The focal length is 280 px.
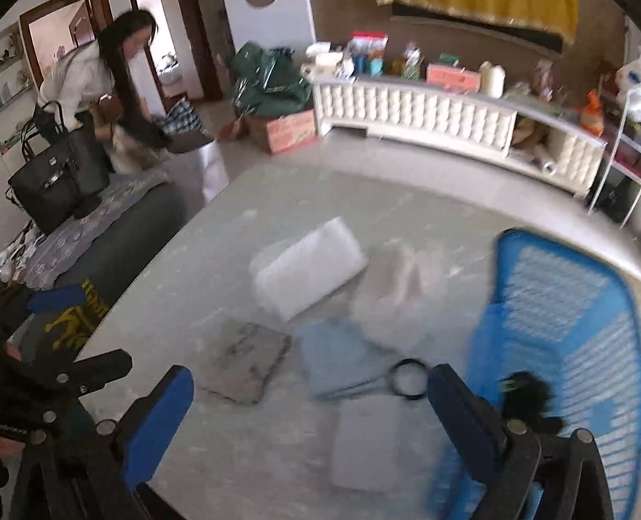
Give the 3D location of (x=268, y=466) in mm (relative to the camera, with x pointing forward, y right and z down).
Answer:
(202, -46, 185)

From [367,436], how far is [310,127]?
5.310ft

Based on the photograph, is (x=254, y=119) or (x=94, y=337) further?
(x=254, y=119)

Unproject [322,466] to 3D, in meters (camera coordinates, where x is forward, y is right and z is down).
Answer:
(0.199, 0.003, 0.180)

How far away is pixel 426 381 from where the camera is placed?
9.56 inches

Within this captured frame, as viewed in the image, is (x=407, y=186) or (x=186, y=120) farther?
(x=186, y=120)

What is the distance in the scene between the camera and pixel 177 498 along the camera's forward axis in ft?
0.57

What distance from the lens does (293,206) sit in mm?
453

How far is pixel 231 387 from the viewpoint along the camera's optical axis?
25.8 centimetres

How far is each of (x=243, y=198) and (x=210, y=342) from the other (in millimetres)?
280

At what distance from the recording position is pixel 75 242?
1.690ft

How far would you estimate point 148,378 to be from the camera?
268 millimetres

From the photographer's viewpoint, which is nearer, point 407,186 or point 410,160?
point 407,186

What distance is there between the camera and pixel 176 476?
191 mm

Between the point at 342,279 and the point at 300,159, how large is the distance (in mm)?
1272

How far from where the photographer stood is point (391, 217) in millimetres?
414

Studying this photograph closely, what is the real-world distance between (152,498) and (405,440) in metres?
0.26

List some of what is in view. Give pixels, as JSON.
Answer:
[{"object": "woman", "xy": [93, 73]}, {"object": "black plush toy", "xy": [529, 398]}]
